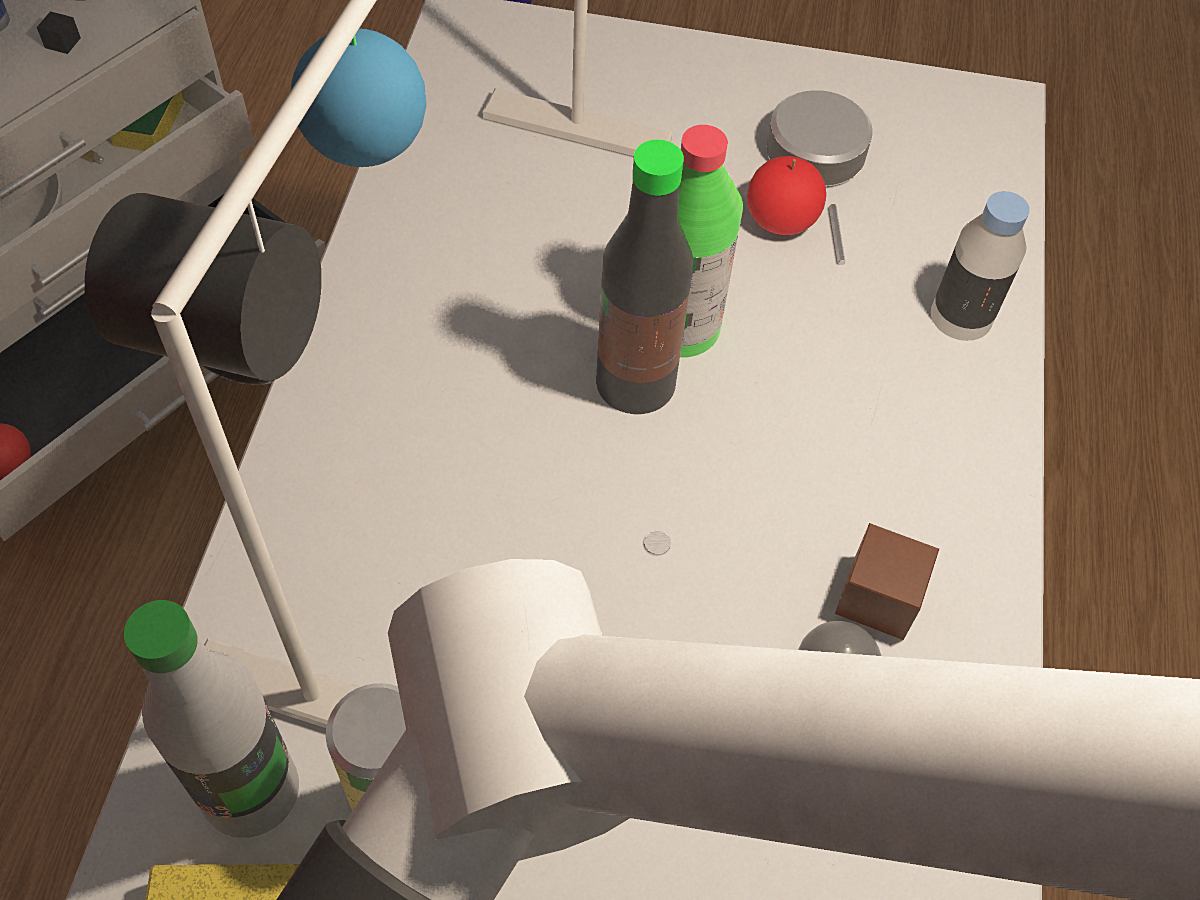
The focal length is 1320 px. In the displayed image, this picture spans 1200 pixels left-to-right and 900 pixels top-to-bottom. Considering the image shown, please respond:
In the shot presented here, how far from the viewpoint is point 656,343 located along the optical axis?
0.90 m

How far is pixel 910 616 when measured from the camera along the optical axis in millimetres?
851

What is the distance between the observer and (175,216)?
1.949 ft

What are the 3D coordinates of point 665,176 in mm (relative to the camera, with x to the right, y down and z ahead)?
(39, -163, 785)

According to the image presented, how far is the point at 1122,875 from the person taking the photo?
1.196 ft

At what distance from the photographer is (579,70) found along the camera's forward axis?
1.06 m

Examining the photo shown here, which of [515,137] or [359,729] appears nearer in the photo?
[359,729]

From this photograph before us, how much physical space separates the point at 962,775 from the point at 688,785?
0.09 meters

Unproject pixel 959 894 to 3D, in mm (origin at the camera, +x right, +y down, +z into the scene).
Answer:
(216, 267, 790)

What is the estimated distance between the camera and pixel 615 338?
2.968 feet

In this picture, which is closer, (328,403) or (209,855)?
(209,855)

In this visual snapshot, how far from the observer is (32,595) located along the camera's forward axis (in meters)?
1.86

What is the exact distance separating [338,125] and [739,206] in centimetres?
35.7

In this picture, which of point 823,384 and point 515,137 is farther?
point 515,137

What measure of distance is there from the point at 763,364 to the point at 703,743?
23.52 inches

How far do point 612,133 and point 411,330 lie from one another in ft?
0.84

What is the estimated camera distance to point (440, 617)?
496mm

